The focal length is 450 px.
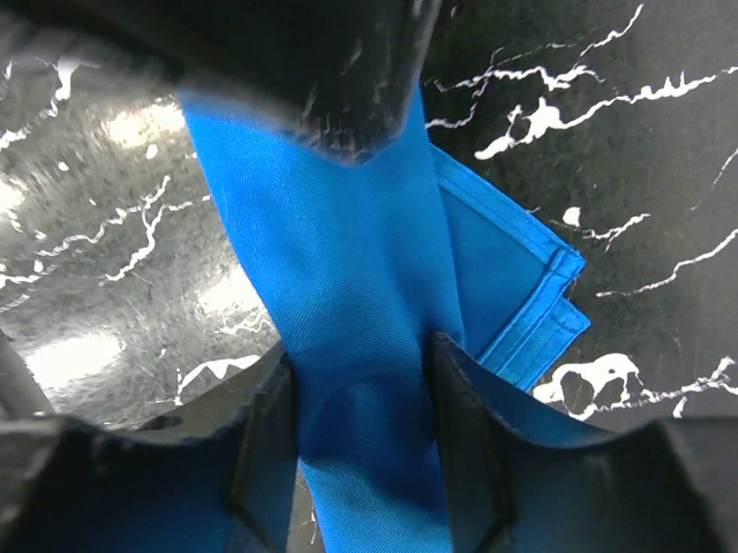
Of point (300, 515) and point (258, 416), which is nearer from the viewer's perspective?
point (258, 416)

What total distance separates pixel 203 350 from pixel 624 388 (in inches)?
5.82

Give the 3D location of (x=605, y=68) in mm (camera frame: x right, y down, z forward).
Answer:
(67, -61, 129)

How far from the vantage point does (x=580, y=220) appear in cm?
14.1

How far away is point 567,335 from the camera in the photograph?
149 mm

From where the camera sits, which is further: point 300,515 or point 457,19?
point 300,515

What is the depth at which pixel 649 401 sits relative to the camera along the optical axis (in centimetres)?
15.7

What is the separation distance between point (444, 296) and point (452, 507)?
5.8cm

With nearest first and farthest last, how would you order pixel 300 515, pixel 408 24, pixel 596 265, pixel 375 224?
pixel 408 24, pixel 375 224, pixel 596 265, pixel 300 515

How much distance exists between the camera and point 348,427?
0.122 m

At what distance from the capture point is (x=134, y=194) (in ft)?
0.473

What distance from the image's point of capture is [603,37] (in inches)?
4.98

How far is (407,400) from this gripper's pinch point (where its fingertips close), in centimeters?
3.0

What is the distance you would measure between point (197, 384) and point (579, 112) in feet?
0.507

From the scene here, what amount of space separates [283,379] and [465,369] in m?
0.042

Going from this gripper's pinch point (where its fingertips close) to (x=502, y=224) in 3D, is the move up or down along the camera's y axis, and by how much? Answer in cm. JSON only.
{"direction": "up", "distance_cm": 3.7}

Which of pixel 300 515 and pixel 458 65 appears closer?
pixel 458 65

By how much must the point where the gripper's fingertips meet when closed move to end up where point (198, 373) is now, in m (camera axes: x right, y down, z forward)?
(-0.061, 0.014, 0.012)

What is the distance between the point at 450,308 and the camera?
13.7 cm

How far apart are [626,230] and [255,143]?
0.375 ft

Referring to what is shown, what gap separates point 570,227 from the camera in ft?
0.464

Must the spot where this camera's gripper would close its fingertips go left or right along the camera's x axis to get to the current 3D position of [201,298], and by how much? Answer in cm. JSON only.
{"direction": "left", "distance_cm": 5.7}

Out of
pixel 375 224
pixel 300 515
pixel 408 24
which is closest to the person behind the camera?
pixel 408 24

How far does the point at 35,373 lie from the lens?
16.4 centimetres

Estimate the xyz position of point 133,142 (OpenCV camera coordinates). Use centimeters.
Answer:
(-7.5, -4.3, 14.0)

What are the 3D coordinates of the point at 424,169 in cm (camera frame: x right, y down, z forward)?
(1.4, -3.1, 12.6)

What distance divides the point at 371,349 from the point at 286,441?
32 millimetres
